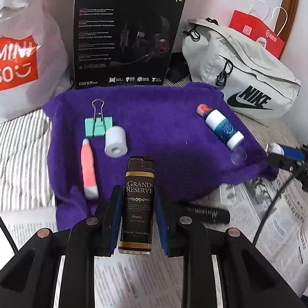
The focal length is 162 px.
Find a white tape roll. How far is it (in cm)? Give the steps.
Position in the image: (115, 141)
Edge pixels: (115, 125), (115, 158)
Size in the image = 158 - 125 = 33 px
Real size ≈ 4.4 cm
Depth = focal length · real size / size in the image = 162 · 4.4 / 33 = 21.6 cm
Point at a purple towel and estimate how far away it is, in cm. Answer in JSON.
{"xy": [166, 123], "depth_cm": 27.8}
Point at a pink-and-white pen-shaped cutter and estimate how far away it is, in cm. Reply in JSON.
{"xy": [88, 169], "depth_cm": 19.1}
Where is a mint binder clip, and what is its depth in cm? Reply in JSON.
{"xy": [97, 122], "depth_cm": 23.3}
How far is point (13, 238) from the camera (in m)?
0.13
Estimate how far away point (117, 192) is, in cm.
10.9
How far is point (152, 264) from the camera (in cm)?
14.5
